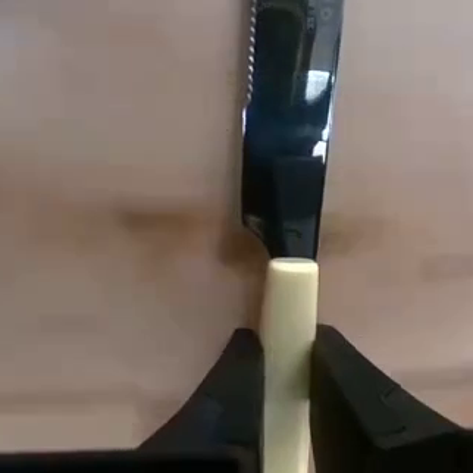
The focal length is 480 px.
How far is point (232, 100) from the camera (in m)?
0.089
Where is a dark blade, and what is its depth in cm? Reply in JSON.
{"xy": [295, 24], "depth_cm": 8.5}
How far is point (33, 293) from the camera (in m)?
0.097
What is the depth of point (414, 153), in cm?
10.2
